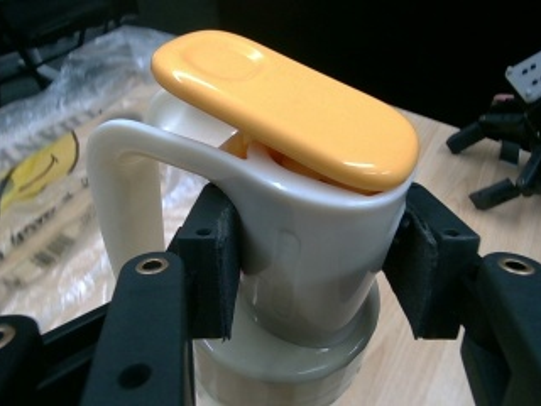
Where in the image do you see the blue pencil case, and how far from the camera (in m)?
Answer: I can't see the blue pencil case here.
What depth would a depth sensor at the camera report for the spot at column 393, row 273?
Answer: Approx. 0.098 m
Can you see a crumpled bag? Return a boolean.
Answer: True
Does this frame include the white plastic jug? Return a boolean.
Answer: True
